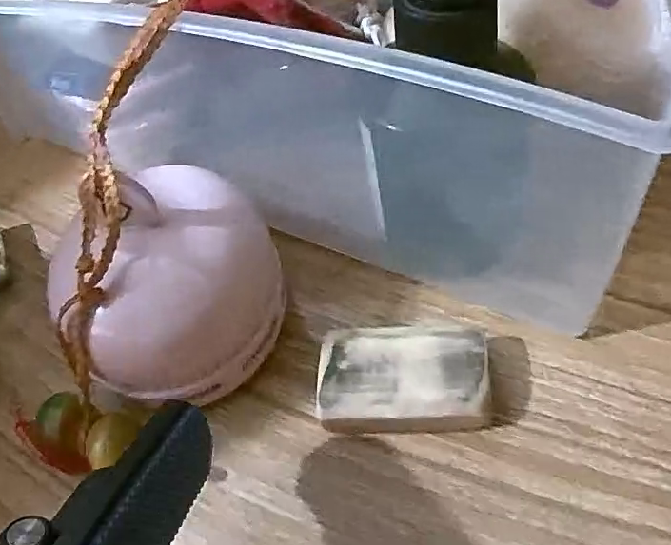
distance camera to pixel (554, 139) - 3.6 inches
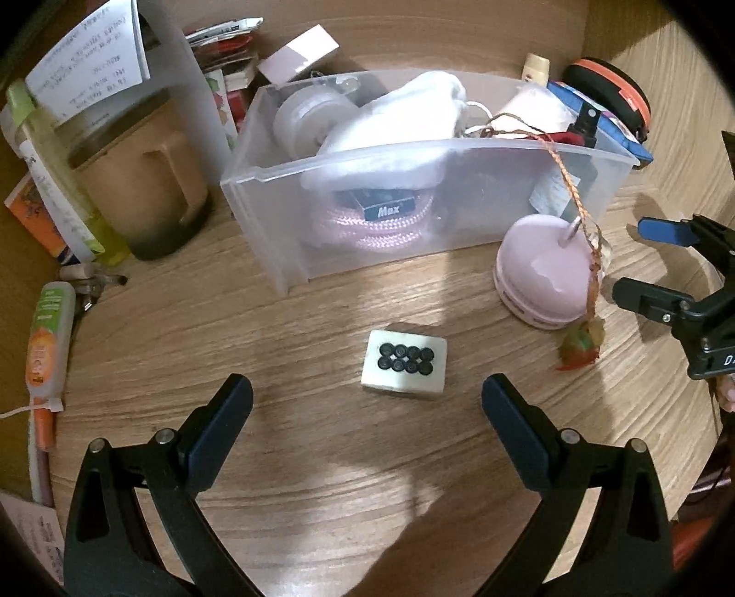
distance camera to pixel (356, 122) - 4.5 inches
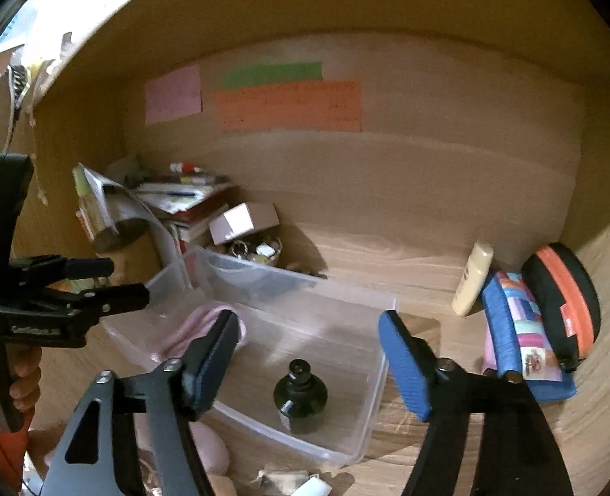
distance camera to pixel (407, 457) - 5.8 inches
